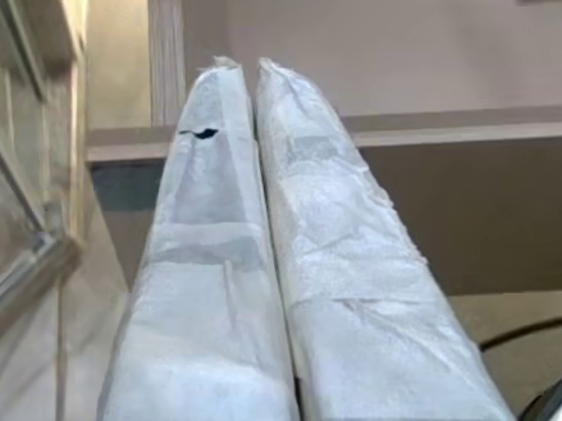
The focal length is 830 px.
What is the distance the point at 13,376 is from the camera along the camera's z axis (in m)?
0.647

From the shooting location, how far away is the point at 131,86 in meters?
0.754

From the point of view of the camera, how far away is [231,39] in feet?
1.768

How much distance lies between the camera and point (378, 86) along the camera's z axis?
54.9cm

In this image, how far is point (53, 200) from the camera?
2.214ft

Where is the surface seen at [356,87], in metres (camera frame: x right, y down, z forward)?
(0.047, -0.080, 0.546)

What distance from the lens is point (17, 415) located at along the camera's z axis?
25.08 inches

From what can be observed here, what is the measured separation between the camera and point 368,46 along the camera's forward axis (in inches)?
21.99

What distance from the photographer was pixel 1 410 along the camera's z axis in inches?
25.08

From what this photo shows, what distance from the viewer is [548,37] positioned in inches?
22.81
